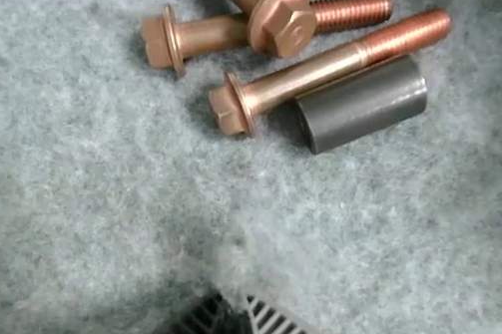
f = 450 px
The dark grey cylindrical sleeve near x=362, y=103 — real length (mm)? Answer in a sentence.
I'd guess 36 mm.

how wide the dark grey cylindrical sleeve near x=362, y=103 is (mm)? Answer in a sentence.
I'd estimate 17 mm.

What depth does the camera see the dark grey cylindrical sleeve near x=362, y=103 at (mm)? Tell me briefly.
126 mm from the camera.

